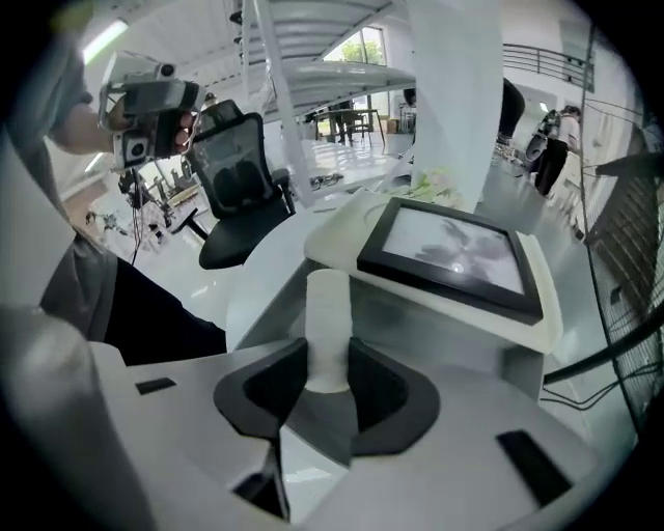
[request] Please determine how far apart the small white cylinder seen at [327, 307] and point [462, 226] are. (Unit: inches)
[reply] 6.1
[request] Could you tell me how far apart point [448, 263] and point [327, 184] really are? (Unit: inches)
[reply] 23.1
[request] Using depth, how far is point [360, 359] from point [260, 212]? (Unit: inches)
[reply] 35.9
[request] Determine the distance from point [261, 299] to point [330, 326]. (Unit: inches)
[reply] 5.9
